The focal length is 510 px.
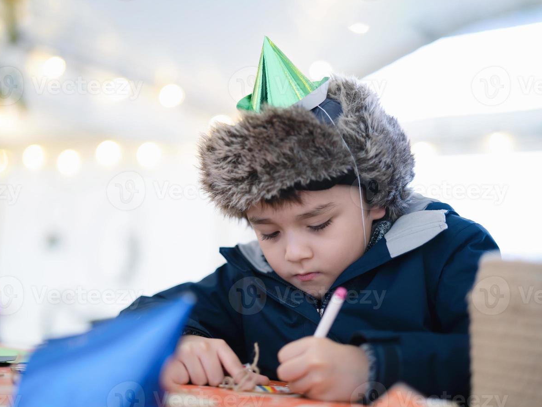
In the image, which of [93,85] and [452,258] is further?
[93,85]

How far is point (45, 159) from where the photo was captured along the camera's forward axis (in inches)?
112

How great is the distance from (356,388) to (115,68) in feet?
7.59

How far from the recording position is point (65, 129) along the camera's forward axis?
2758 mm

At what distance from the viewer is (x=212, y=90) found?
254 centimetres

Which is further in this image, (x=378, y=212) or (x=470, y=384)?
(x=378, y=212)

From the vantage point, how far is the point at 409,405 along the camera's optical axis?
0.50 m

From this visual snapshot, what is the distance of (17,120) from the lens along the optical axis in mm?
2686

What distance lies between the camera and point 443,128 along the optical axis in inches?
85.3

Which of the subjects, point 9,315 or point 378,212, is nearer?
point 378,212

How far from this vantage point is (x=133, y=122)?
108 inches

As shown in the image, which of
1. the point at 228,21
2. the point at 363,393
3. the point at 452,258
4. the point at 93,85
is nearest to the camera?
the point at 363,393

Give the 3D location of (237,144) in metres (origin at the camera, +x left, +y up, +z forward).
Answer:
(0.06, 0.10, 0.90)

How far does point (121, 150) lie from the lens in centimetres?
285

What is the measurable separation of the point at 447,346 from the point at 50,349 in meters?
0.47

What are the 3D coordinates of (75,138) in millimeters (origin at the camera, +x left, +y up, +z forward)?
(1090, 361, 2822)

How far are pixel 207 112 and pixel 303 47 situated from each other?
2.43 ft

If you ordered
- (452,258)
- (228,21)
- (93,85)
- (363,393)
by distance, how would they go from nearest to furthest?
(363,393), (452,258), (228,21), (93,85)

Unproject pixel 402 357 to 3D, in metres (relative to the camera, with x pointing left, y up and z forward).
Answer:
(-0.16, -0.19, 0.61)

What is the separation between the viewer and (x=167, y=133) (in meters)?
2.77

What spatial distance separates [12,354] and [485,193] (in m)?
1.73

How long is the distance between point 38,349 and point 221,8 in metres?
1.75

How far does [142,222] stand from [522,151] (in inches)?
75.2
